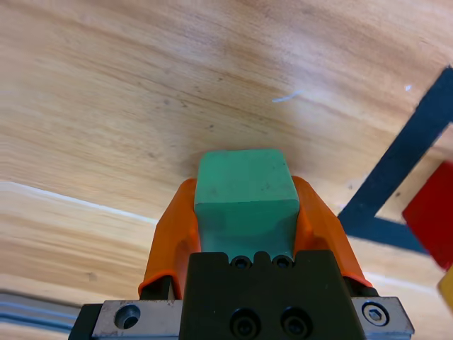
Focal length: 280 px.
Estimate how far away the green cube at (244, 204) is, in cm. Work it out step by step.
True size ≈ 4.0 cm
Opposite edges: (194, 206), (298, 202)
Size in the image = √((298 - 194)² + (206 - 202)²) = 104 px
Depth = focal length × true size / size in the image = 280 × 4.0 / 104 = 10.8 cm
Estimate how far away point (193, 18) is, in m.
0.111
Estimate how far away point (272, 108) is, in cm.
13.1
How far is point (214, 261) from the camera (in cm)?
7.9
